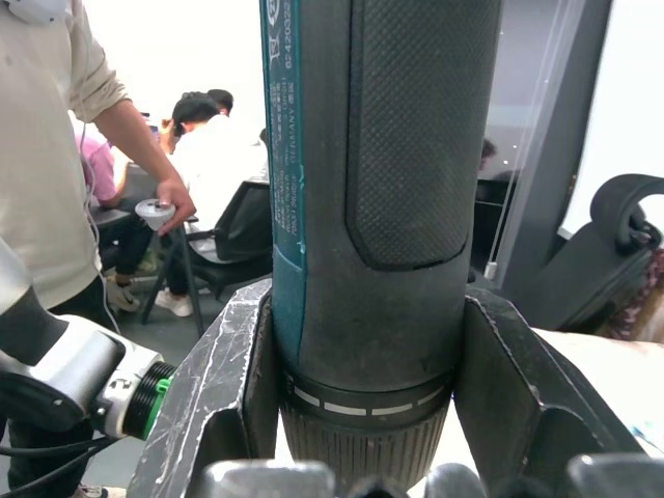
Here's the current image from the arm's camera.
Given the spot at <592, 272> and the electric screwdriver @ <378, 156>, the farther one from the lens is the spot at <592, 272>.
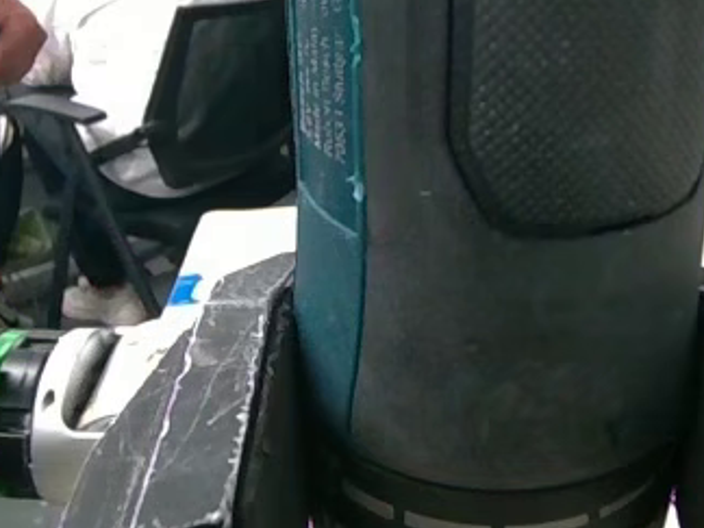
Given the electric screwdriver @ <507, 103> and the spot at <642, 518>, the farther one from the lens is the spot at <642, 518>.
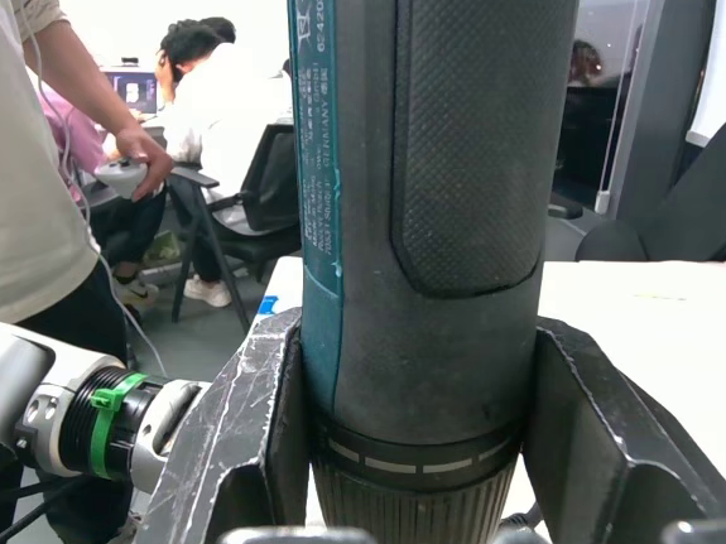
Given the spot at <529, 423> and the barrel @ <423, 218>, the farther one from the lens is the spot at <529, 423>.
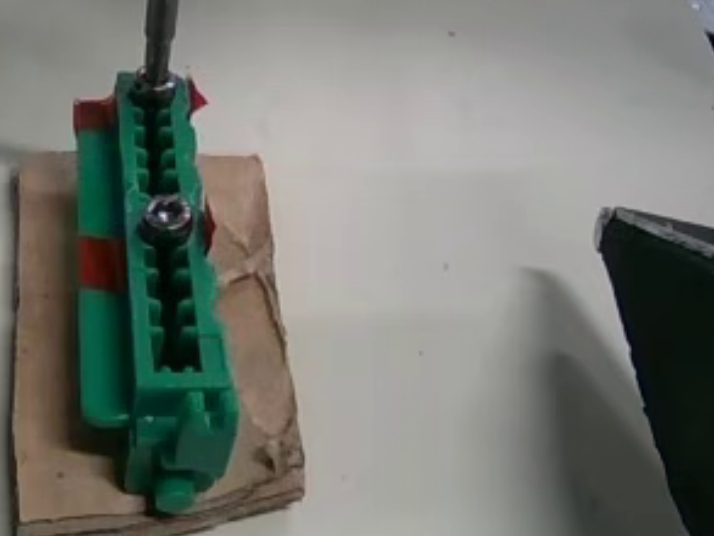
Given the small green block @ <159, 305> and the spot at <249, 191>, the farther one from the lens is the spot at <249, 191>.
